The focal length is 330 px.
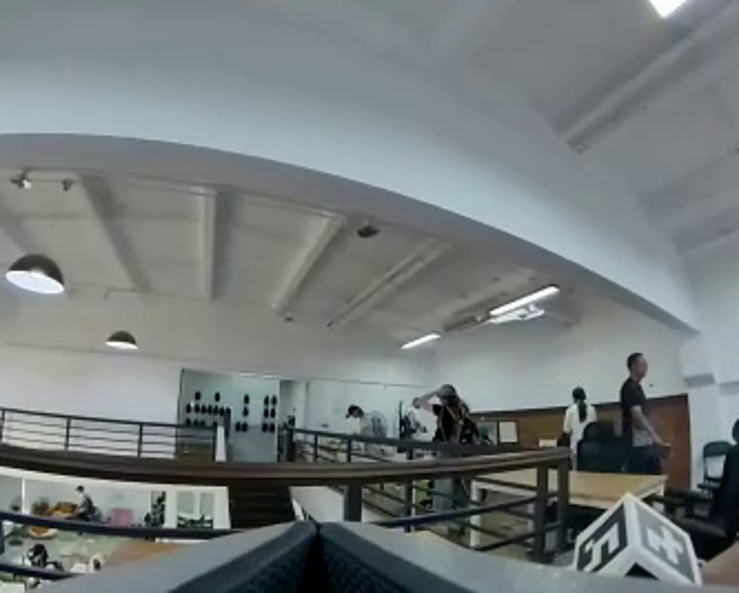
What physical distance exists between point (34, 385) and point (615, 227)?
29.892 feet

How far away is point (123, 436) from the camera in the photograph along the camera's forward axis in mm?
5114

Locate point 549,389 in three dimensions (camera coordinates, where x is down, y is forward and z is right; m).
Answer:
(1.509, 5.445, 3.162)

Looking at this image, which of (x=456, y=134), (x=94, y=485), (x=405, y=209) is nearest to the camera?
(x=405, y=209)

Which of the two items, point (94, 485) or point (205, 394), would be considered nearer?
point (94, 485)

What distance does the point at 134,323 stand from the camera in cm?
561.1

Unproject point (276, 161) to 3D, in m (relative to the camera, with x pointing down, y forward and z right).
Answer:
(-0.567, 1.332, -0.367)

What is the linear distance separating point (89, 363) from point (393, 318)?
6296 millimetres

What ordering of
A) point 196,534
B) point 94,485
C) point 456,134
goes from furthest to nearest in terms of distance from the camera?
point 94,485 → point 456,134 → point 196,534

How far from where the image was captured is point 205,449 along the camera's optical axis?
599.6 cm

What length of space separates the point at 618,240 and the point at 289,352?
590.5 centimetres

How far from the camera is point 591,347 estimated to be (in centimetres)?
510.2

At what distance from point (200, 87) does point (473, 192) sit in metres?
1.449

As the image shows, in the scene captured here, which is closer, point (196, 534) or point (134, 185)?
point (196, 534)

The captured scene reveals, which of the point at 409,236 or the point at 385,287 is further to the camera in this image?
the point at 385,287

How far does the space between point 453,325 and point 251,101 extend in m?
5.562

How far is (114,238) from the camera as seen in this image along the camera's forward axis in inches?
156.99

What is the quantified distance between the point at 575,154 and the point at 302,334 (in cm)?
575.3

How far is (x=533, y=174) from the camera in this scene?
7.523 feet

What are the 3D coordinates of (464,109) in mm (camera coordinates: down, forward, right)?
(-1259, 2188, 655)

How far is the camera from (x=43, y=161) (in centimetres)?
103.7

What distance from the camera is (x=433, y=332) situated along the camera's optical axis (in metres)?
6.717

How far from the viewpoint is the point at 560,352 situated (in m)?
5.505
